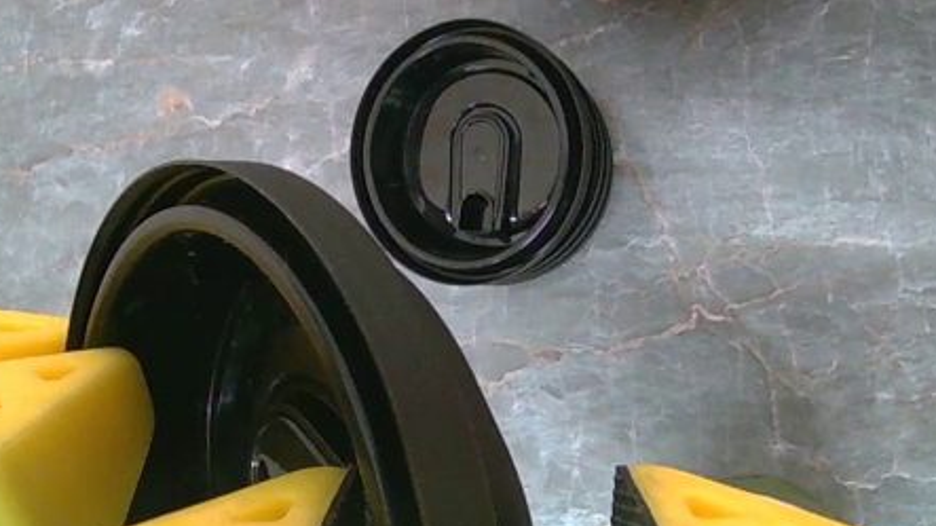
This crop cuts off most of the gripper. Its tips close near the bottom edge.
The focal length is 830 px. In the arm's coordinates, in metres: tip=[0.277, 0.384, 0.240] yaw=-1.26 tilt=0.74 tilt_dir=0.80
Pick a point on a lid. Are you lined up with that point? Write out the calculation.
Lid: pixel (482, 146)
Spot straight below the gripper: (487, 504)
Gap right in the picture ≈ -0.075 m
Gap up in the picture ≈ 0.087 m
Picture right, in the arm's axes = (cos(yaw), sin(yaw)) = (cos(-1.26), sin(-1.26)) = (0.306, -0.952)
Picture up, in the arm's axes = (-sin(yaw), cos(yaw)) = (0.952, 0.306)
Move = gap right × picture right + gap up × picture up = -0.075 × (0.306, -0.952) + 0.087 × (0.952, 0.306) = (0.060, 0.098) m
Target = tip + move = (0.277, 0.384) + (0.060, 0.098) = (0.337, 0.482) m
Distance to move = √(0.060² + 0.098²) = 0.115 m
Lined up (within 0.02 m)? 0.115 ≥ 0.02, so no
